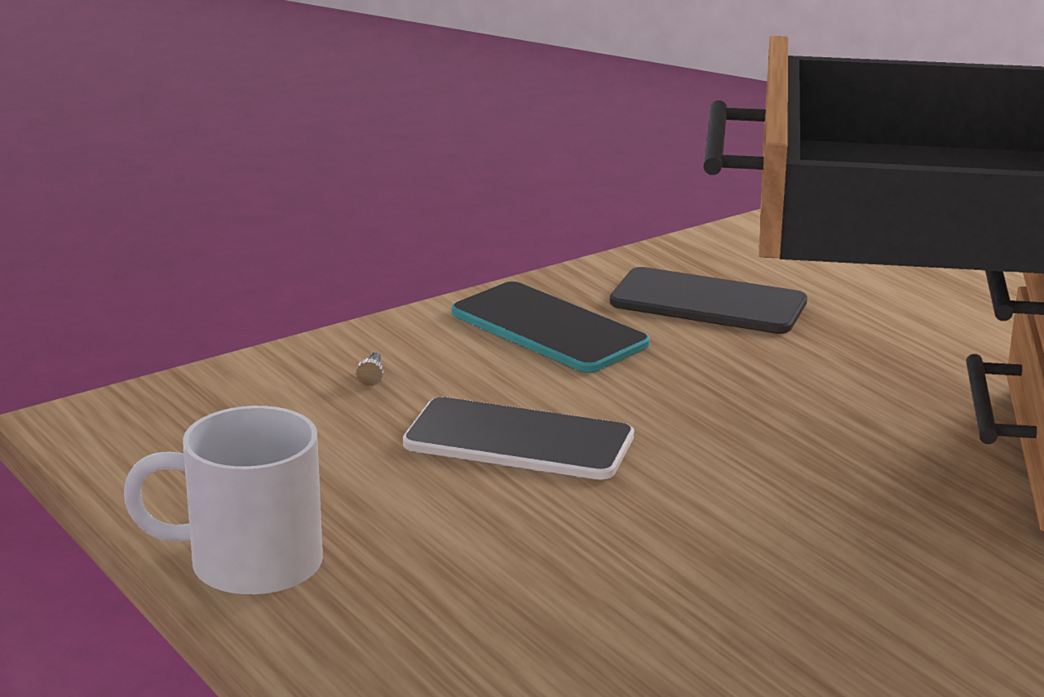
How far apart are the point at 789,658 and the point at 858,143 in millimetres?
383

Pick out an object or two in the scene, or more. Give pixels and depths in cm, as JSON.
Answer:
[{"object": "mug", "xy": [243, 505], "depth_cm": 111.1}, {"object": "bolt", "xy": [370, 370], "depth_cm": 137.2}]

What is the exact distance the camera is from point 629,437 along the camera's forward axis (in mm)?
1297

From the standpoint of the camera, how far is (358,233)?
11.784 feet

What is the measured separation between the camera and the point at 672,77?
4.429 meters

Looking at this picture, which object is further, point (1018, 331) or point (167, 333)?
point (167, 333)

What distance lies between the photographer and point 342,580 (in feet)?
3.774

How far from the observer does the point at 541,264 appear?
3465 millimetres

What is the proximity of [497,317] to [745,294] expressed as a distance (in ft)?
0.641

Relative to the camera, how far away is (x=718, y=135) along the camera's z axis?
1195 millimetres

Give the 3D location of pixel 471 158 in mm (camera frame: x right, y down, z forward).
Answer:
(-101, -382, 3948)

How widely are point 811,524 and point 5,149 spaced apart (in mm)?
3070

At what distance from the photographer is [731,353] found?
142.8 centimetres

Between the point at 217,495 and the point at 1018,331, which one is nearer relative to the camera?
the point at 217,495

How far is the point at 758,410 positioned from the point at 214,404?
1.228ft

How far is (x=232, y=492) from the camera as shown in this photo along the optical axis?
3.633 feet

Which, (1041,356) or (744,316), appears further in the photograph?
(744,316)

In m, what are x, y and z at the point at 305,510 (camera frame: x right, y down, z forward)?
(-0.125, 0.094, 1.132)
